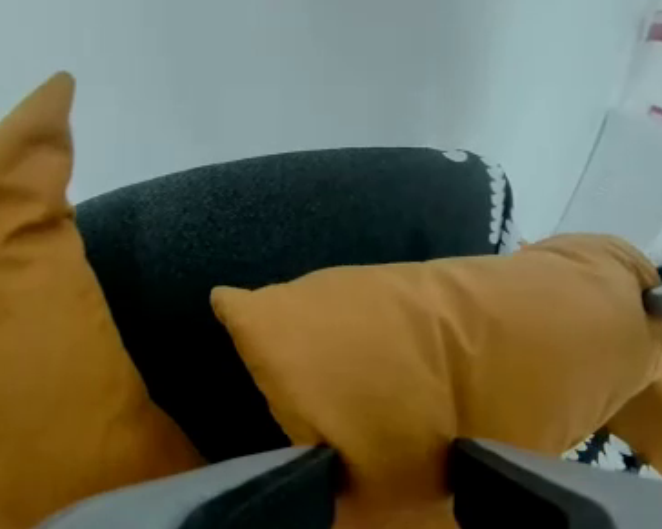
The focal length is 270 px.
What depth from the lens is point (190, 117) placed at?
19.5cm

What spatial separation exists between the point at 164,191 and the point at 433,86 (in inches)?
10.87

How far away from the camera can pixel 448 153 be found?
29.3 cm

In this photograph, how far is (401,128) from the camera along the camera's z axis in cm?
28.4

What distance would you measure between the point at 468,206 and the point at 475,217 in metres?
0.02

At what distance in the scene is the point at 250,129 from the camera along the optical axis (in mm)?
222

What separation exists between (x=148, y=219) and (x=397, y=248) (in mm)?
206

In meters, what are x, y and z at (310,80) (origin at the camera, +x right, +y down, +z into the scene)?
(-0.023, -0.154, 0.220)

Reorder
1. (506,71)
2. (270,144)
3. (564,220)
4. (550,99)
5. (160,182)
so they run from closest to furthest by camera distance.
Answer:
(160,182), (270,144), (506,71), (550,99), (564,220)

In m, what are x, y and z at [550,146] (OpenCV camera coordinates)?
(0.422, -0.262, 0.434)

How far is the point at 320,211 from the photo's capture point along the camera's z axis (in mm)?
227

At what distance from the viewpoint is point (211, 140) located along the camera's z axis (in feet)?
0.70

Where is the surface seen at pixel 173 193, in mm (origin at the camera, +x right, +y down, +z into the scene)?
(-110, -51, 189)

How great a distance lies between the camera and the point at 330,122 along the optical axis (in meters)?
0.25

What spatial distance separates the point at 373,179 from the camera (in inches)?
9.75

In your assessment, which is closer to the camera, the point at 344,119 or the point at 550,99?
the point at 344,119

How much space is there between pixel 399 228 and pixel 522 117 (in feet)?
1.06

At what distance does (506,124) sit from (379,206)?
28.6 cm

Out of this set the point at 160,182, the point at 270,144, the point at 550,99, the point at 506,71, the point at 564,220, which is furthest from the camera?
the point at 564,220

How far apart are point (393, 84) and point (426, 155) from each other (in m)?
0.08

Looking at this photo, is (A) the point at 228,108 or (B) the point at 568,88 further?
(B) the point at 568,88

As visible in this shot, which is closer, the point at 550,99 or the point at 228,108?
the point at 228,108

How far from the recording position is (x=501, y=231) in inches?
13.47
